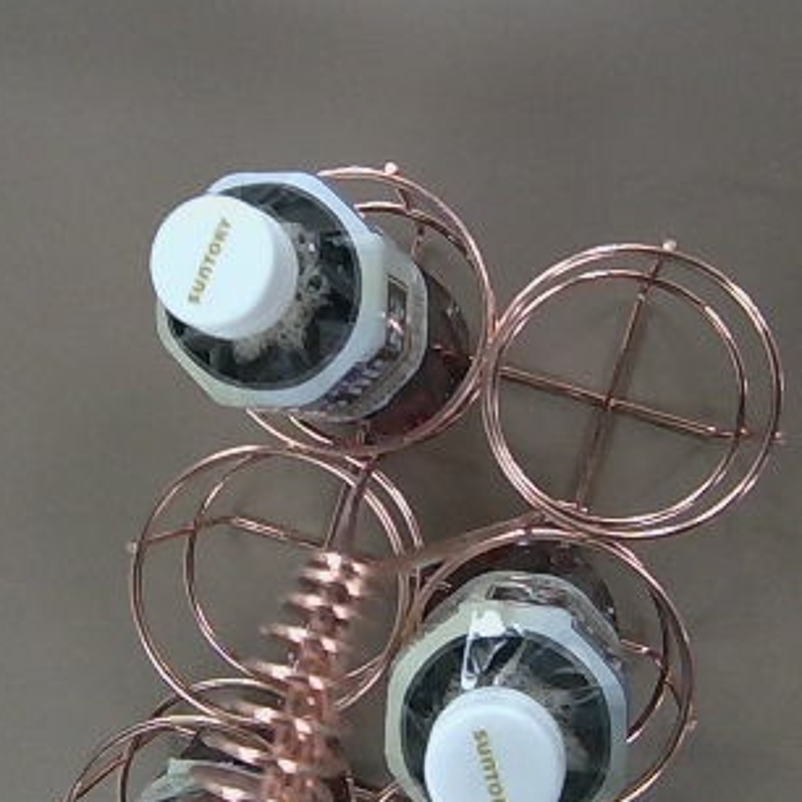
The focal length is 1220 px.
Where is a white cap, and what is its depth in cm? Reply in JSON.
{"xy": [224, 260], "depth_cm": 30.1}
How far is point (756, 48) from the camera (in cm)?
47.0
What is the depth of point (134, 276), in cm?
50.4
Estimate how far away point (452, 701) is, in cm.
31.9
